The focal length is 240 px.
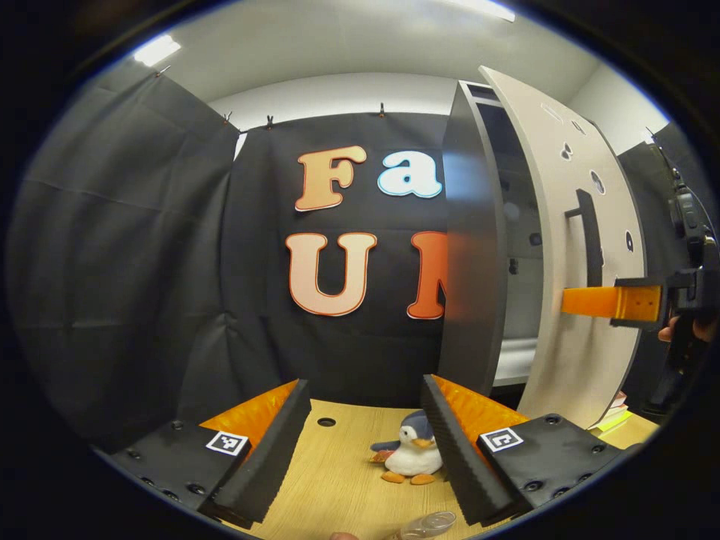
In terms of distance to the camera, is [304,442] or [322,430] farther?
[322,430]

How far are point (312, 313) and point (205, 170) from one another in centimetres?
73.1

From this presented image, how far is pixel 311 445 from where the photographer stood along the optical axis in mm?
465

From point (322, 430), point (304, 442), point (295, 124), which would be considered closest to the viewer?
point (304, 442)

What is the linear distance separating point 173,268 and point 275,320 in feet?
1.380

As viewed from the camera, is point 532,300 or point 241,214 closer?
point 532,300

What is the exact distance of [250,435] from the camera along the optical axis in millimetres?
72

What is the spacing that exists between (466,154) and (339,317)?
634 millimetres

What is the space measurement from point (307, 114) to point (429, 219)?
0.814 meters

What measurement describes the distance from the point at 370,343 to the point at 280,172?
0.795 metres

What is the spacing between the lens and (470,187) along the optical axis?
15.20 inches

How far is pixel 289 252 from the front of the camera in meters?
0.819

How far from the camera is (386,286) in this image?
0.736 m

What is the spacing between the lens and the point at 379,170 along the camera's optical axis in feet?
2.619

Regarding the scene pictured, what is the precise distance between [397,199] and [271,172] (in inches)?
20.62

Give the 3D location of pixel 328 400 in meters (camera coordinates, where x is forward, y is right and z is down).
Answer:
(0.757, -0.118, 0.546)

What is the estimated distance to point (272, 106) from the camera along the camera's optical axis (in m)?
0.905

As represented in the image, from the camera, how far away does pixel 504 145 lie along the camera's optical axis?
509mm

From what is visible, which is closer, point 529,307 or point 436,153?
point 529,307

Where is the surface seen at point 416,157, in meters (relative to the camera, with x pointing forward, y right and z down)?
(0.789, 0.211, -0.479)

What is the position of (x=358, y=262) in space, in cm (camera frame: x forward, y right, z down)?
(76.0, -0.6, -2.6)

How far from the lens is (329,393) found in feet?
2.483

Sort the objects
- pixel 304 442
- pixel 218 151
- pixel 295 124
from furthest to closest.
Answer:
1. pixel 295 124
2. pixel 218 151
3. pixel 304 442
